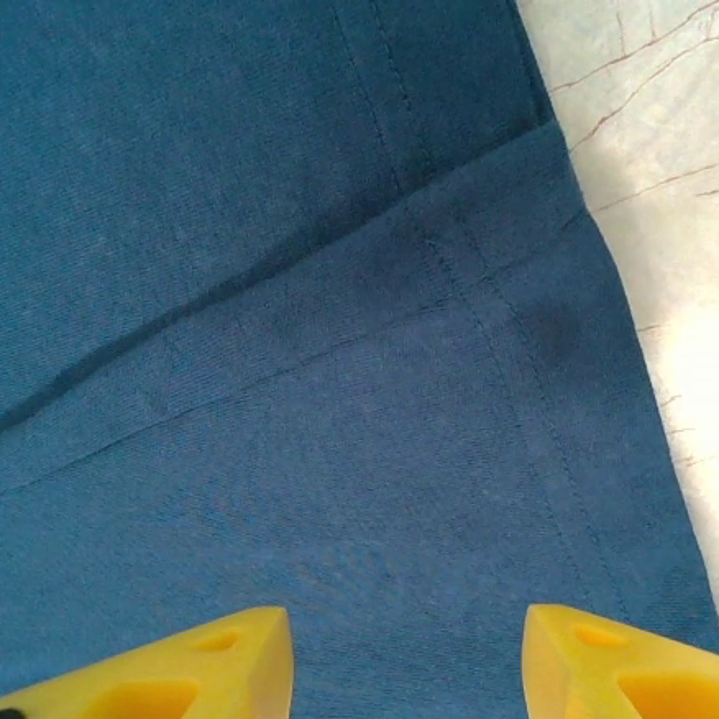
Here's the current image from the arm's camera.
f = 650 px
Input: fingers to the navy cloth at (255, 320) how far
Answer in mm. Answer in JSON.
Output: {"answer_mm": 66}
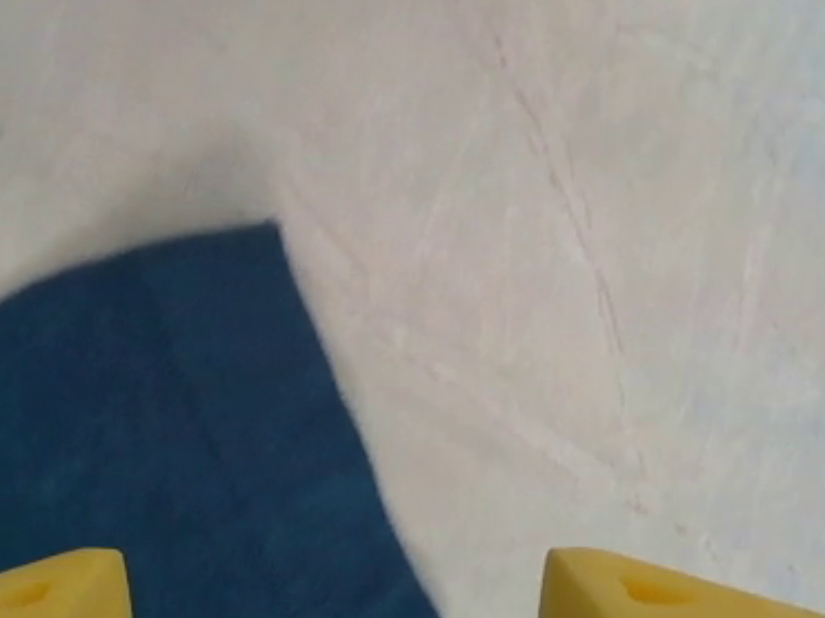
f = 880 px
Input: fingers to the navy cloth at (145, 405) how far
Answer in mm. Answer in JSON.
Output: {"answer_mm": 63}
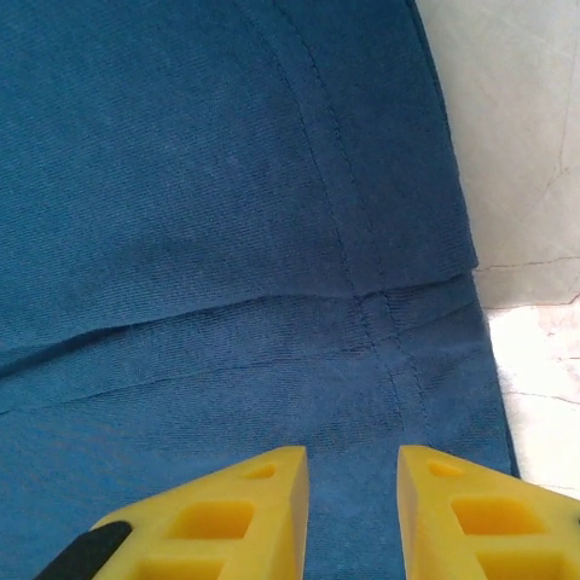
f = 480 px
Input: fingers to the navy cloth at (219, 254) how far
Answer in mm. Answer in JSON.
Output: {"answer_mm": 61}
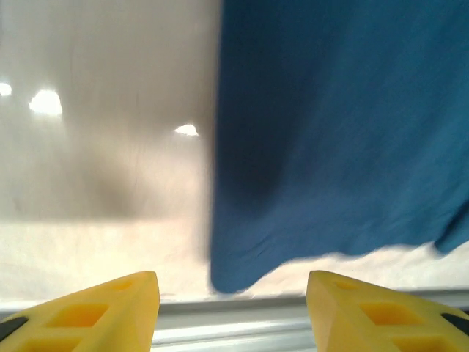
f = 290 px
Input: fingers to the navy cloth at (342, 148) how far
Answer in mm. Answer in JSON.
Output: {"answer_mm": 67}
